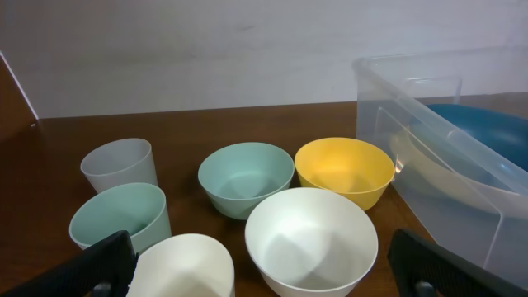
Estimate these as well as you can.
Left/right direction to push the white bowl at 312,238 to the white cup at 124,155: left.
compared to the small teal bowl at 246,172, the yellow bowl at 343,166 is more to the right in this shot.
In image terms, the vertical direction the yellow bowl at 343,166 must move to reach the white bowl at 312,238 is down.
